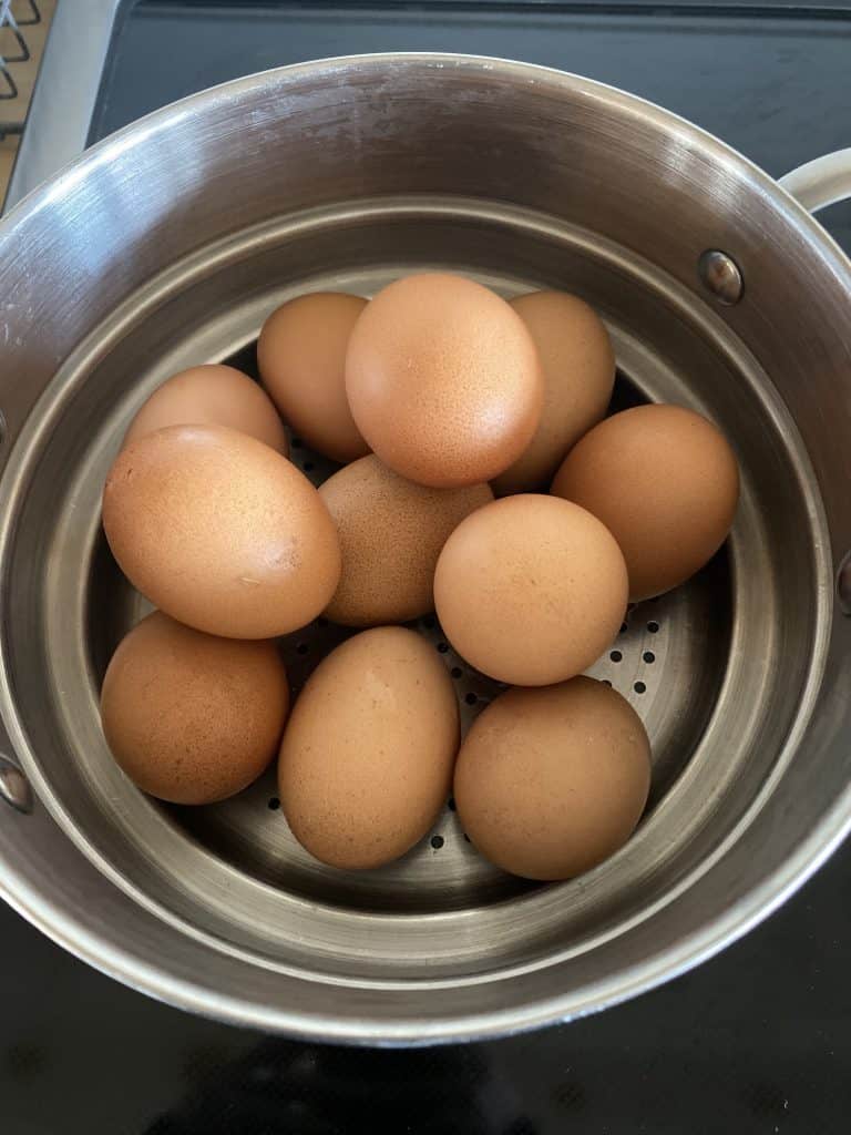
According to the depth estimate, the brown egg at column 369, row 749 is 323 mm from the camera.
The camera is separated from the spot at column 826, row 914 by 347 mm.
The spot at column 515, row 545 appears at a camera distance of 317 mm.
